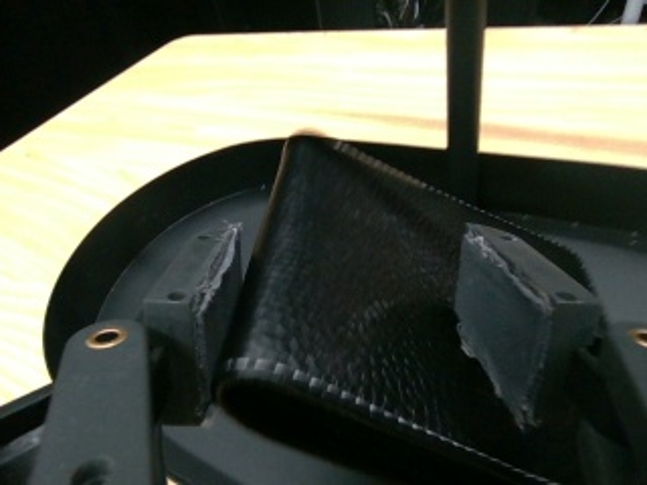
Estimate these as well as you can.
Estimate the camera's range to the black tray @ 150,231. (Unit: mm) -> 226 mm
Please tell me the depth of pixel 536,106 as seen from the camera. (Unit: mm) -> 261 mm
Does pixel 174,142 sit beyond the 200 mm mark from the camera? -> yes
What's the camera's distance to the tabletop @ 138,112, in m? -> 0.371 m
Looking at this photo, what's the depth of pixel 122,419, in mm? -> 51 mm
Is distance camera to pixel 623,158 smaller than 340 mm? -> yes
